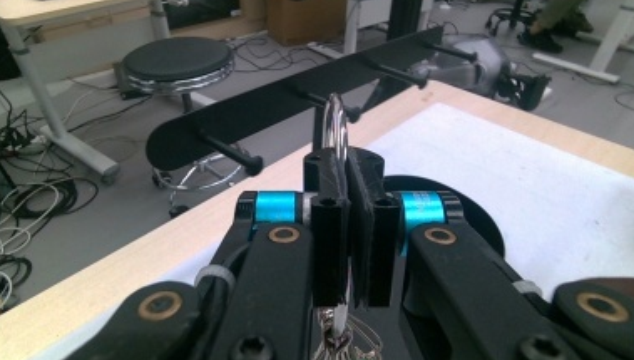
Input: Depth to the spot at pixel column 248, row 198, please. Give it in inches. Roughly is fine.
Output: 4 inches
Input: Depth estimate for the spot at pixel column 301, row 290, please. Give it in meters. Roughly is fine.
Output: 0.06 meters
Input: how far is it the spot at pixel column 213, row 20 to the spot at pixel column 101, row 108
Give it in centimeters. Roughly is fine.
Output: 107 centimeters
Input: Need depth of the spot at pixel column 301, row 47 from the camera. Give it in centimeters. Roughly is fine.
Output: 249 centimeters
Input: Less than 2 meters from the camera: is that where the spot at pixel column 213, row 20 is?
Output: no
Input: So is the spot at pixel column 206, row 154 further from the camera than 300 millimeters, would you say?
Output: no
